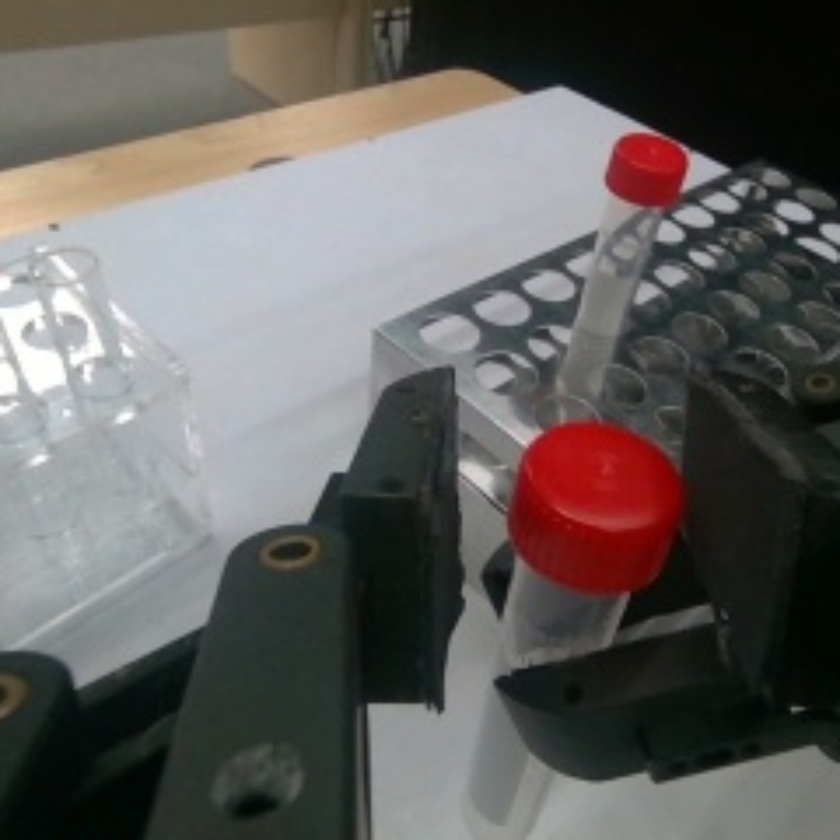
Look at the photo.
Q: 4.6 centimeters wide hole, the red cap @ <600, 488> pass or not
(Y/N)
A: Y
